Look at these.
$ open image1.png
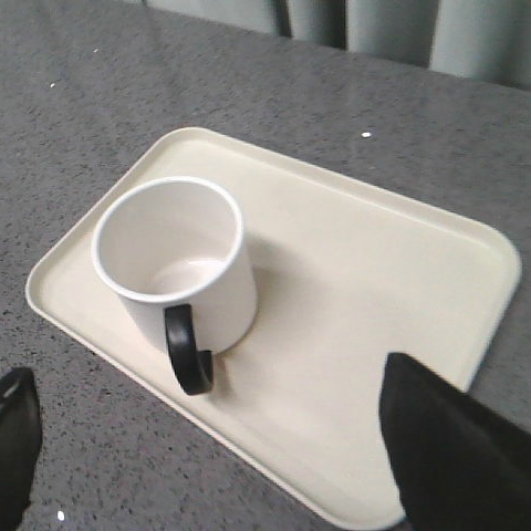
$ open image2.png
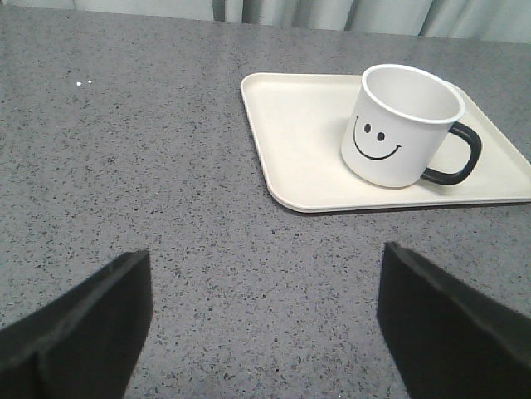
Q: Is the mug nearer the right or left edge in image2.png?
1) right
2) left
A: 1) right
